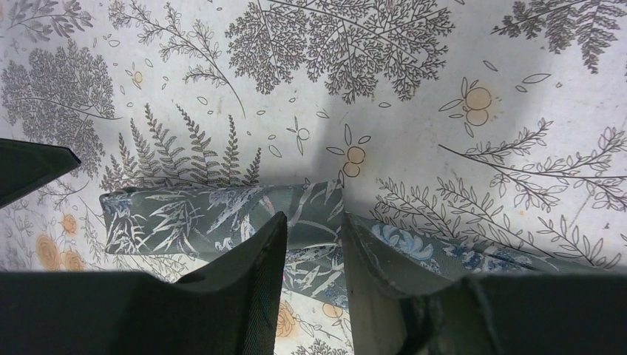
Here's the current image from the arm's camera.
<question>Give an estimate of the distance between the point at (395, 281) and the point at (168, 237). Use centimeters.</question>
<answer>14.6</answer>
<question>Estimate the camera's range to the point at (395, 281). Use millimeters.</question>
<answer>71</answer>
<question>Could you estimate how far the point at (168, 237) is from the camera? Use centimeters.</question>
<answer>17.7</answer>
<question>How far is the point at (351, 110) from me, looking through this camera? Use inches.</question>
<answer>6.4</answer>
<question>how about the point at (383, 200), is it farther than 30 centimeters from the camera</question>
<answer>No</answer>
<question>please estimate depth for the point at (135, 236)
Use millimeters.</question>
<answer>183</answer>
